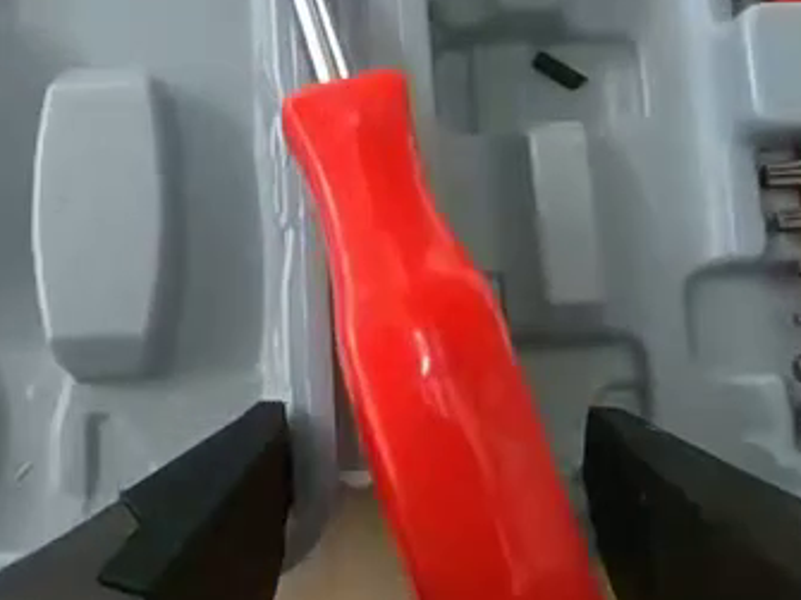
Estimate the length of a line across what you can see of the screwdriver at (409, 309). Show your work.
Actual span: about 1.7 cm
Opposite edges: (336, 335), (487, 283)
Span in pixels = sqrt((487 - 336)^2 + (335 - 283)^2) = 160 px
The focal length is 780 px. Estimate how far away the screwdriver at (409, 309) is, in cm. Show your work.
Distance from the camera = focal length * actual span / span in pixels = 780 * 1.7 / 160 = 8.3 cm
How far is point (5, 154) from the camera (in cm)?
12.6
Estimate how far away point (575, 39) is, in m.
0.13
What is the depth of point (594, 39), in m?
0.13
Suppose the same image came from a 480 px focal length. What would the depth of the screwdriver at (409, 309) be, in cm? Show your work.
Distance from the camera = focal length * actual span / span in pixels = 480 * 1.7 / 160 = 5.1 cm
